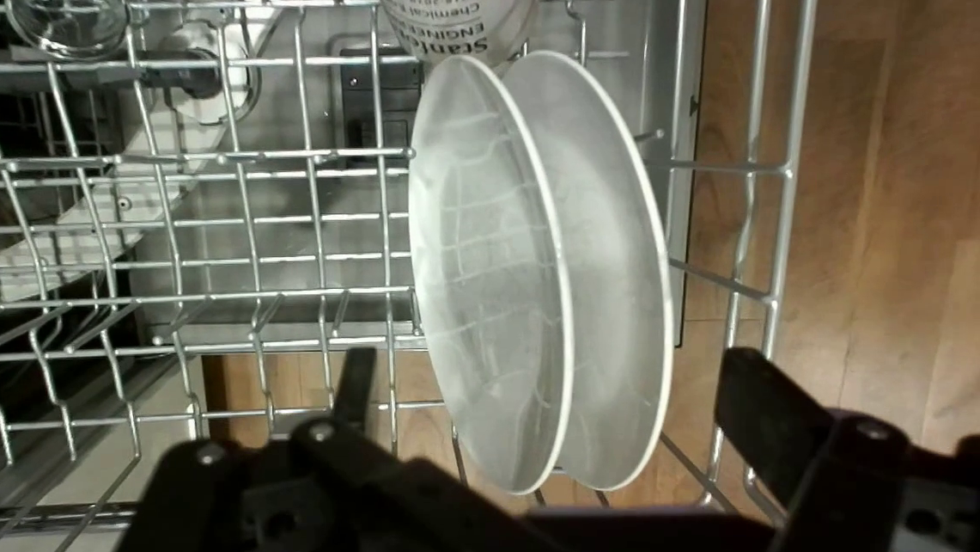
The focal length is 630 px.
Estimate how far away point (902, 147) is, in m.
0.936
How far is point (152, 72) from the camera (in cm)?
34.7
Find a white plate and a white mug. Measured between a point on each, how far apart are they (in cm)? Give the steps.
White plate: pixel (493, 358), depth: about 31.7 cm
White mug: pixel (443, 28), depth: about 29.6 cm
Difference in the image plane: about 15.8 cm
Depth difference = 31.7 - 29.6 = 2.1 cm
Straight-line distance = sqrt(difference in the image plane^2 + depth difference^2) = sqrt(15.8^2 + 2.1^2) = 15.9 cm
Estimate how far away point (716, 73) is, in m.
0.861
